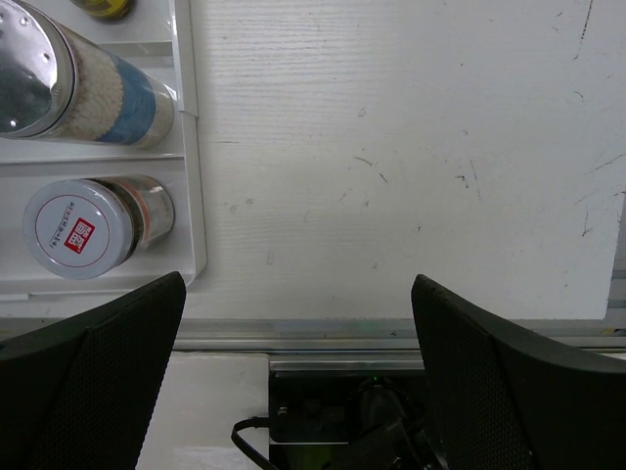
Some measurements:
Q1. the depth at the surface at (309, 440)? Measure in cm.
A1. About 36.6 centimetres.

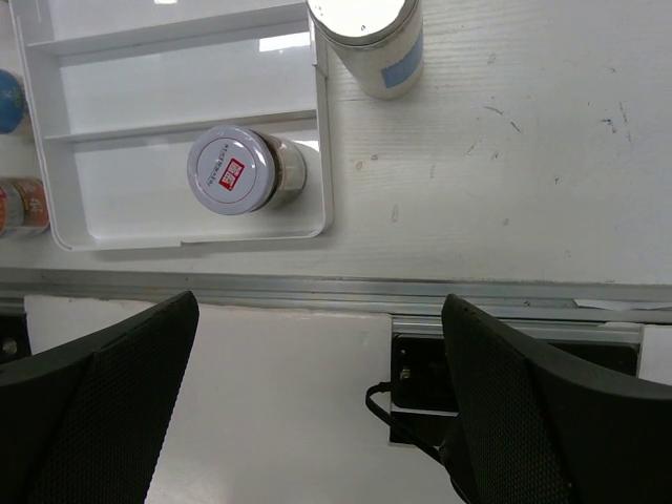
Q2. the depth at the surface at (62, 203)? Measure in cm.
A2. About 39.5 centimetres.

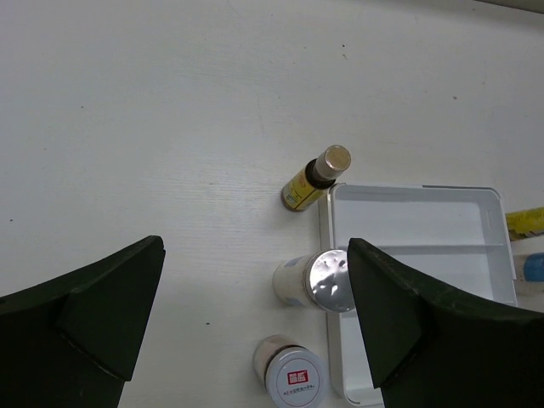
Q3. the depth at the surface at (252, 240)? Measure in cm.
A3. About 44.4 centimetres.

